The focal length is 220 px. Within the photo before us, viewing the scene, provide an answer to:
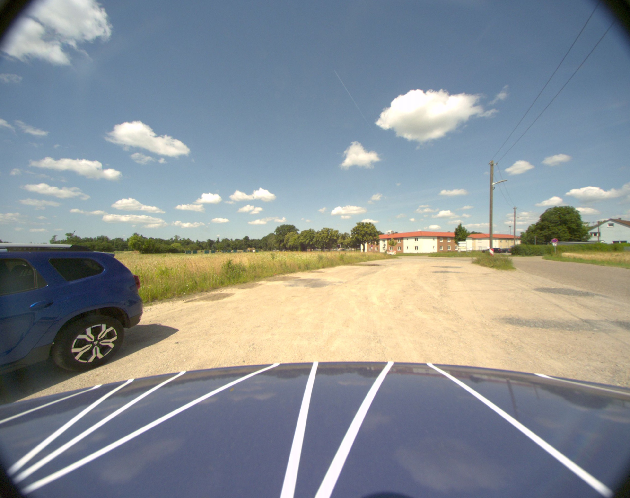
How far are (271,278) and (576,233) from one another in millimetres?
105472

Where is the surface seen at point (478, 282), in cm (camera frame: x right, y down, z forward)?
(757, 144, 1034)

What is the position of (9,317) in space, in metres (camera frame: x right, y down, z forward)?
(-3.26, 0.70, 2.35)

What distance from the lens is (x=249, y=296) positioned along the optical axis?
818 centimetres

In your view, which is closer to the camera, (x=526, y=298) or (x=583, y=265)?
(x=526, y=298)

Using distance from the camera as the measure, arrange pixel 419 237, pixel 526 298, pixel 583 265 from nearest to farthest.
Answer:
pixel 526 298 < pixel 583 265 < pixel 419 237

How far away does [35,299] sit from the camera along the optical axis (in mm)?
2585

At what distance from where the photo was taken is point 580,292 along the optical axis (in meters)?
7.49

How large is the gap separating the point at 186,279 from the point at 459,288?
1084 cm

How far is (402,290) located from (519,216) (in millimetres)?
48008

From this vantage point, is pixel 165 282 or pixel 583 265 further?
pixel 583 265

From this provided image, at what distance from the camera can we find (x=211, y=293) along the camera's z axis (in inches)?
350

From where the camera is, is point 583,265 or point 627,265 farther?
point 583,265

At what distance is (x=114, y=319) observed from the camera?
3.16 m

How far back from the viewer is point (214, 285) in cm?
945

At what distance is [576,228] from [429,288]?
101372 mm

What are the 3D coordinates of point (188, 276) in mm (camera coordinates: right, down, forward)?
(-5006, 967, 8646)

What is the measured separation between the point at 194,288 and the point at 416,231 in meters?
78.1

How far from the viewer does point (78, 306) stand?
9.34ft

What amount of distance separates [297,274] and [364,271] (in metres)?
5.33

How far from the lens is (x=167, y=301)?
24.1 feet

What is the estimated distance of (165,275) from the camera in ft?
31.0

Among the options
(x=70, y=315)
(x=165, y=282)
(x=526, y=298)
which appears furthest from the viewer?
(x=165, y=282)
